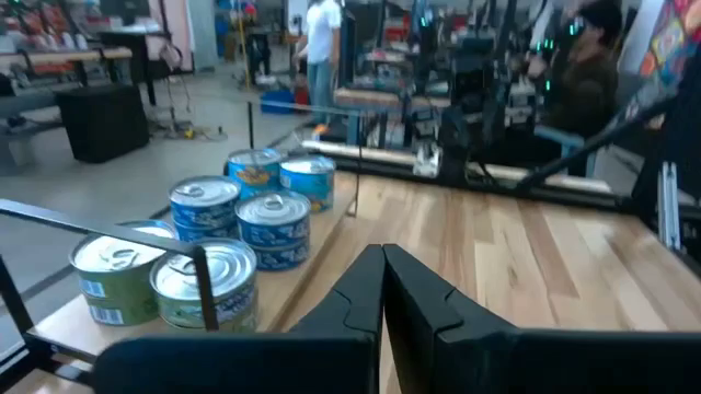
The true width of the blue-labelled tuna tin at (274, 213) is 7.5 cm.
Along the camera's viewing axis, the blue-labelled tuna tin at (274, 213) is 40.0 cm out.
